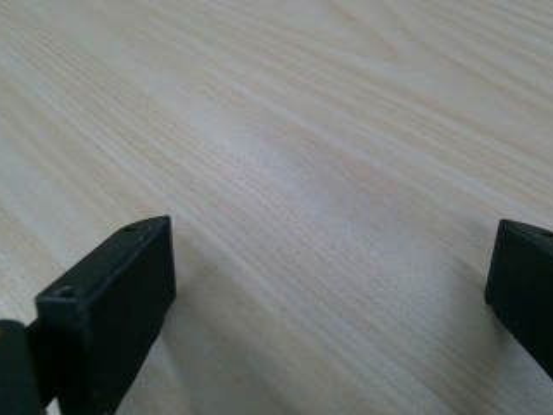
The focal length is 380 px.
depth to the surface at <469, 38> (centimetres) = 14.8
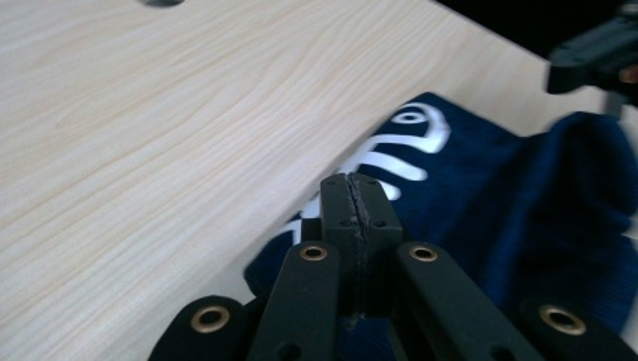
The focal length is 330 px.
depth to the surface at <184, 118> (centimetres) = 24.9
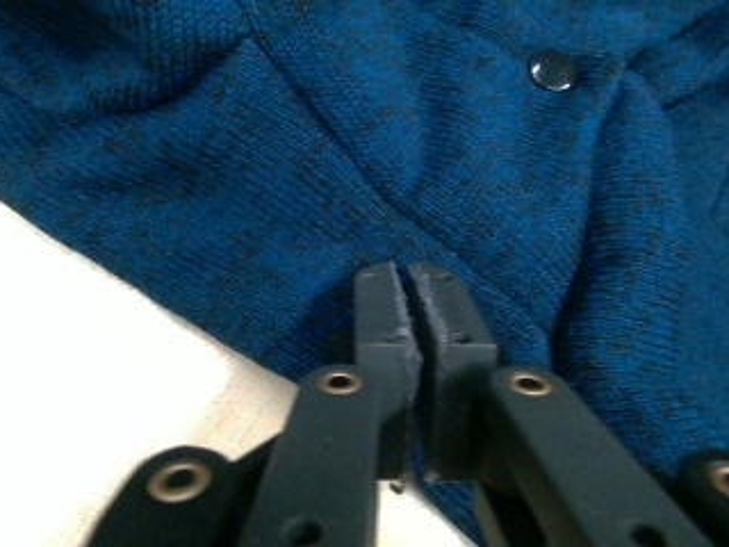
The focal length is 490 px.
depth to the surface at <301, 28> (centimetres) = 11.0
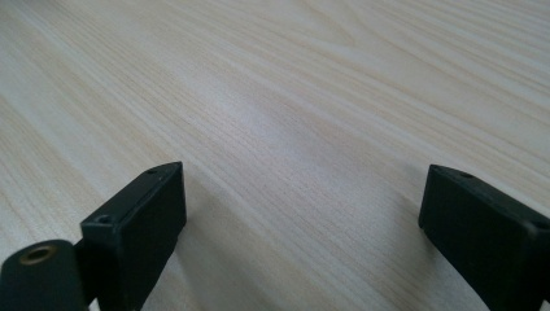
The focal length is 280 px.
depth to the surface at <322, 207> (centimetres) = 10.5
